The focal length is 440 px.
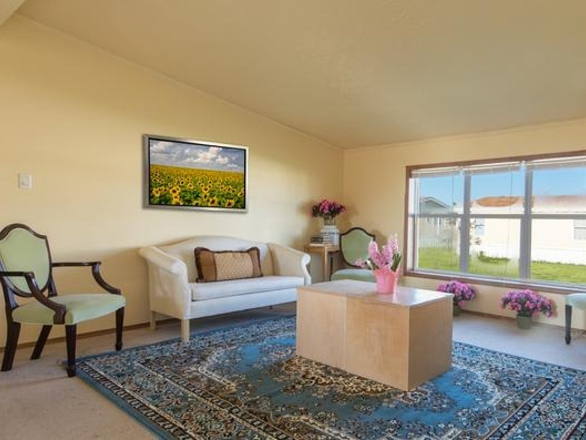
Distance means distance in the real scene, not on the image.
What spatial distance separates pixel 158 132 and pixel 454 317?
3.64m

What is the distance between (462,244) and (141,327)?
359 cm

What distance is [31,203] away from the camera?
392 cm

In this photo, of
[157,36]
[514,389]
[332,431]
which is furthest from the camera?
[157,36]

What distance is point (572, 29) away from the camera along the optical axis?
2599 mm

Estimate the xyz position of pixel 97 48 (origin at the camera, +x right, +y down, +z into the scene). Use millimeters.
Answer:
(-1722, -1538, 4214)

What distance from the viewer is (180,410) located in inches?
100

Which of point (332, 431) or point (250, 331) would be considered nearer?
point (332, 431)

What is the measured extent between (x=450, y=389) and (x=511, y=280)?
2.35 meters

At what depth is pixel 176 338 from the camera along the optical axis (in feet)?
13.3

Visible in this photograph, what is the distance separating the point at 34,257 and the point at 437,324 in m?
3.07

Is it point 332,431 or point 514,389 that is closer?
point 332,431

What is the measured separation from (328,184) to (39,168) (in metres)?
3.35

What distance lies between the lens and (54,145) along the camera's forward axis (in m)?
4.03

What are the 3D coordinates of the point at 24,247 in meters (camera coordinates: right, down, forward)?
(-2.01, 0.21, 3.64)

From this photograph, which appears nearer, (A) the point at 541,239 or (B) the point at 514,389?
(B) the point at 514,389

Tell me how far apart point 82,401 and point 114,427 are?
0.47 meters

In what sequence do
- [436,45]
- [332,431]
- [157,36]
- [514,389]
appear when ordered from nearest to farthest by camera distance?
[332,431] → [514,389] → [436,45] → [157,36]

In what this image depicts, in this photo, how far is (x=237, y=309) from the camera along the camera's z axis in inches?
165

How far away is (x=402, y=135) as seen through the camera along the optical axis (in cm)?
521

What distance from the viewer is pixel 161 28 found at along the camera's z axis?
3.69 metres

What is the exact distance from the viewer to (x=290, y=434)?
86.9 inches

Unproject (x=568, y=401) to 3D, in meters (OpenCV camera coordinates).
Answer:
(1.64, 1.08, 2.40)
